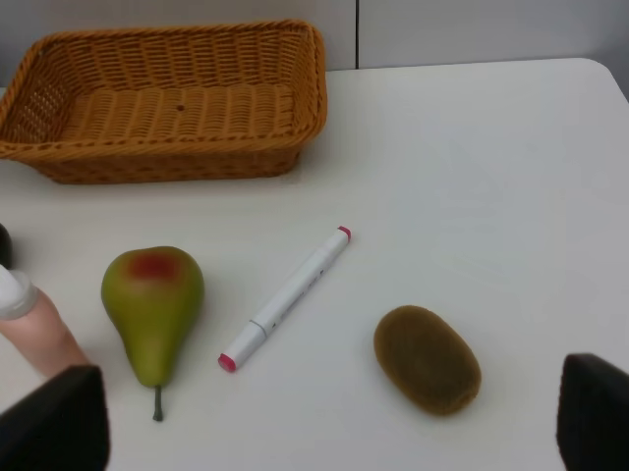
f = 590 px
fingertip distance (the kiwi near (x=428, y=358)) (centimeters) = 26.7
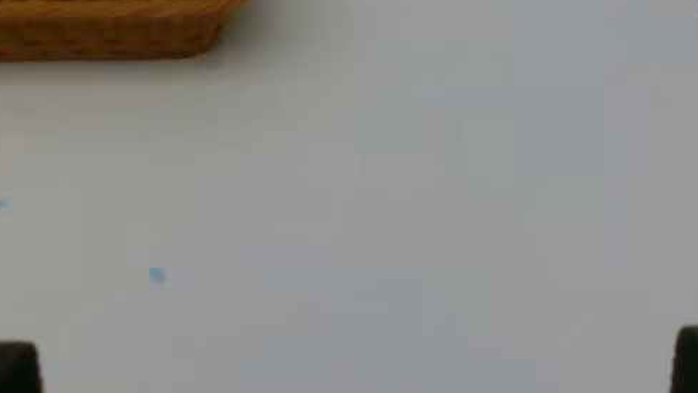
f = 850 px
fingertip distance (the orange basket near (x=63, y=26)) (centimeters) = 42.5
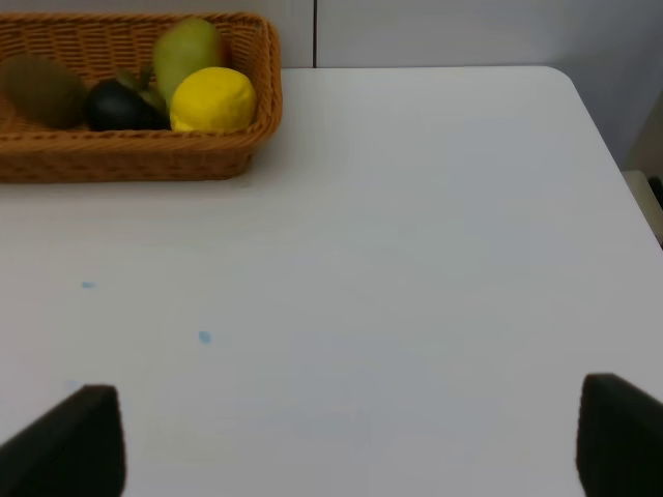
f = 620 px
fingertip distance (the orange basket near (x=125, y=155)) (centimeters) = 42.5
